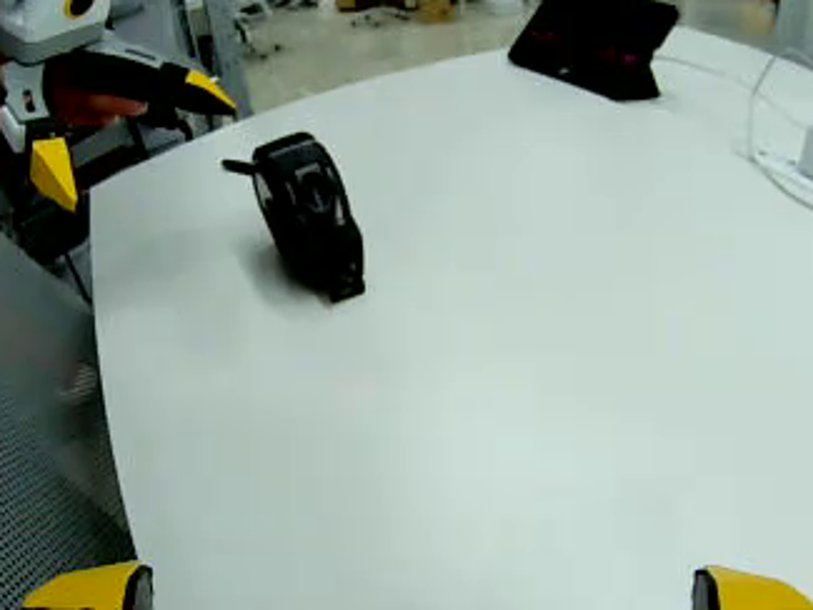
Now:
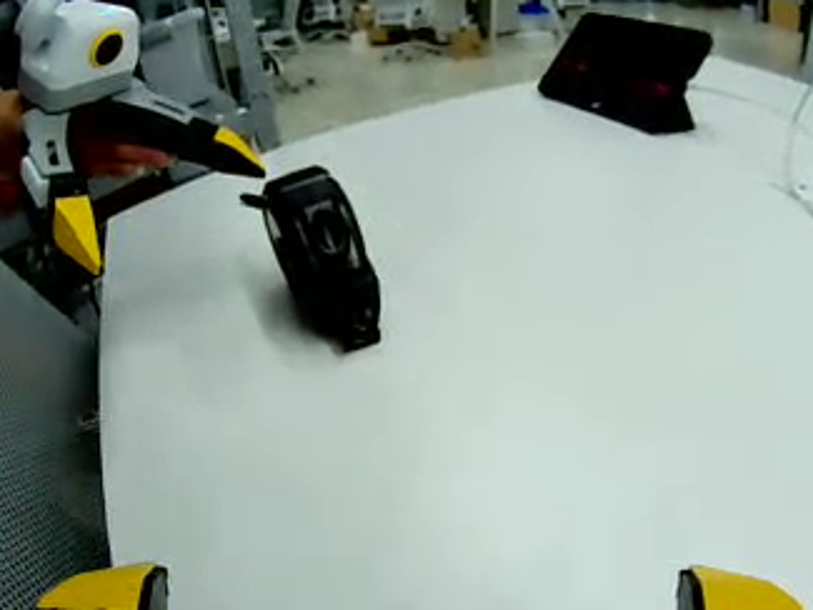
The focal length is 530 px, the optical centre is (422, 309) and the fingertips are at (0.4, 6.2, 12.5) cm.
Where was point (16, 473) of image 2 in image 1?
[24, 438]
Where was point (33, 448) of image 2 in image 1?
[39, 413]
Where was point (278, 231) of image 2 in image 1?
[268, 192]
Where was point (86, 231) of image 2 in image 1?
[63, 172]
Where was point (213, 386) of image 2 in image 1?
[205, 343]
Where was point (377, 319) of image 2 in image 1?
[361, 272]
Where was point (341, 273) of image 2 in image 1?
[328, 230]
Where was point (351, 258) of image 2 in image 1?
[337, 216]
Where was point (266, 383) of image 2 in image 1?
[256, 338]
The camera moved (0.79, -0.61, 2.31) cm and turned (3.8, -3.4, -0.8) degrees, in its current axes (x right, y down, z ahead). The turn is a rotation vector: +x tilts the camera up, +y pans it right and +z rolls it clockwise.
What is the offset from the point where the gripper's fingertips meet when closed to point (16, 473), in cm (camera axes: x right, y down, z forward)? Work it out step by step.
In image 1: (24, 438)
Lens distortion: too large to triangulate
Depth ≈ 20.6 cm
Right of the camera ≈ -21.1 cm
Down from the camera ≈ 8.6 cm
Offset = (right, down, depth) - fingertips = (-21.1, 8.6, 20.6) - (0.4, 6.2, 12.5) = (-21.5, 2.4, 8.1) cm
Between the fingers? no
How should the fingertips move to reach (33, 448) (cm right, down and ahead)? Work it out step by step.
In image 1: (39, 413)
Lens distortion: too large to triangulate
Depth ≈ 23.2 cm
Right of the camera ≈ -21.9 cm
Down from the camera ≈ 7.8 cm
Offset = (right, down, depth) - fingertips = (-21.9, 7.8, 23.2) - (0.4, 6.2, 12.5) = (-22.3, 1.6, 10.7) cm
Between the fingers? no
